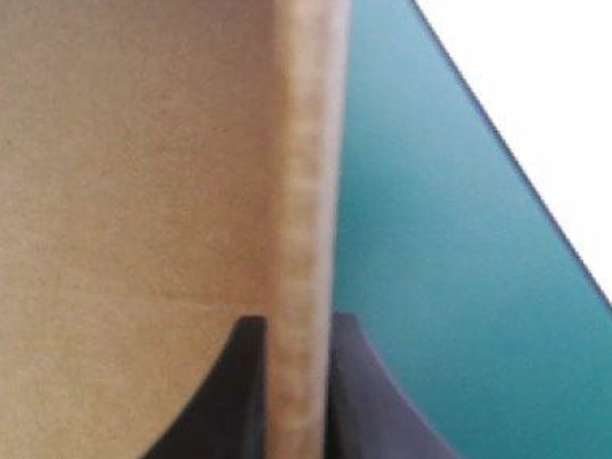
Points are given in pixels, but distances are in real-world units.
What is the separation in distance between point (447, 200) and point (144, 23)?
128mm

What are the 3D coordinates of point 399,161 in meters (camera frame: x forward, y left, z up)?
(0.249, -0.029, 0.021)

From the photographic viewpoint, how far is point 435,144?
248 mm

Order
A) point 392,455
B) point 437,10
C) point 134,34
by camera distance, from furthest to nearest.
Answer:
point 437,10 > point 134,34 > point 392,455

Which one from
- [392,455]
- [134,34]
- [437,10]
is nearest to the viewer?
[392,455]

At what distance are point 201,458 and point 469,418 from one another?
0.194 m

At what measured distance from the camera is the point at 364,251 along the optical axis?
0.830 ft

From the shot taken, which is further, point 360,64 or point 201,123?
point 360,64

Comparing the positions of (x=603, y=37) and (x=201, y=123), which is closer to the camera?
(x=201, y=123)

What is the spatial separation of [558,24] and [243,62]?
12.9cm

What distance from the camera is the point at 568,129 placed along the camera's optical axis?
247mm

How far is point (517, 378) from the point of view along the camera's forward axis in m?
0.260

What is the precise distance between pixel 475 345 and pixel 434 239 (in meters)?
0.037

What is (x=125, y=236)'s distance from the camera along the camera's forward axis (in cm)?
16.6

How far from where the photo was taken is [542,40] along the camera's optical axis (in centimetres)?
24.2

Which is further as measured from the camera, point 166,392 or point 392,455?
point 166,392

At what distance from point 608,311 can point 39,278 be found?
0.176 meters

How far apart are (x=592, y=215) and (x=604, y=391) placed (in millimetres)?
57

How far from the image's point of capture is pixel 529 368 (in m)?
0.259

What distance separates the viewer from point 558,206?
25.1cm

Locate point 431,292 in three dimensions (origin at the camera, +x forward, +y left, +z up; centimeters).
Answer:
(25.6, -4.0, -2.0)

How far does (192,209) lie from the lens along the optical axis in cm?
16.4

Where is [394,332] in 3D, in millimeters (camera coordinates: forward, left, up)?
(258, -28, -33)
